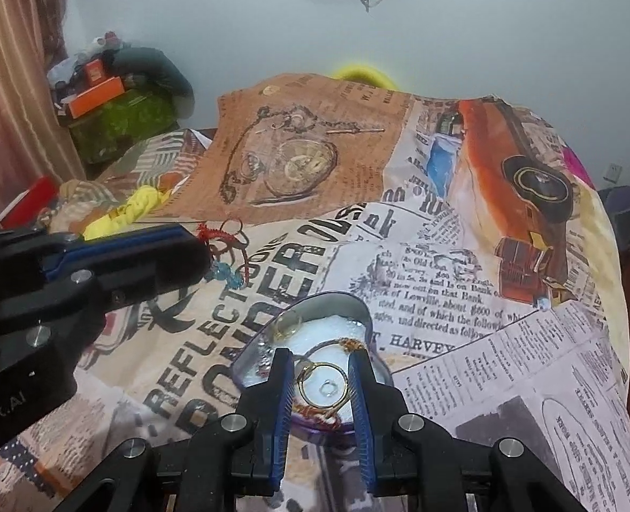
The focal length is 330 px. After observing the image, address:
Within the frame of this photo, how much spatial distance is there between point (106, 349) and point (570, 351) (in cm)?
39.7

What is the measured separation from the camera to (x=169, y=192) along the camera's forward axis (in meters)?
0.683

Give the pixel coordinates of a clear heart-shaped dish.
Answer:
(326, 306)

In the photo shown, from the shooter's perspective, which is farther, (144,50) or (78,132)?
(78,132)

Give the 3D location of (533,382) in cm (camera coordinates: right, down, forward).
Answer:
(15.1, 8.4, 17.9)

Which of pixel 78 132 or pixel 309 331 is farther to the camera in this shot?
pixel 78 132

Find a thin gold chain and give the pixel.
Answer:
[351,344]

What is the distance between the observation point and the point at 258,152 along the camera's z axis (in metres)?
0.561

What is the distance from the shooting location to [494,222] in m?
0.441

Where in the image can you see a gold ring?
(323, 384)

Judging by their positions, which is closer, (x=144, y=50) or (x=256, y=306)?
(x=256, y=306)

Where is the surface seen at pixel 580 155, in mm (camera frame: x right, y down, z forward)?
(1156, -466, 1051)

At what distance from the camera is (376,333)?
234 millimetres

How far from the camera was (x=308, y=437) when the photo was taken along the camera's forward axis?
180mm

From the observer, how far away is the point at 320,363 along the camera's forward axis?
200mm

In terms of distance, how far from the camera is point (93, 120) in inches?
47.62

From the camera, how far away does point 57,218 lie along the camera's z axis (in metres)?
0.749

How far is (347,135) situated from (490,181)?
0.256 meters

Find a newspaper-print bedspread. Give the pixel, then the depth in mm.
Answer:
(432,268), 271 mm

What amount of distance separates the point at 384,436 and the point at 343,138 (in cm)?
53.2

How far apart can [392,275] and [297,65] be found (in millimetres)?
1325
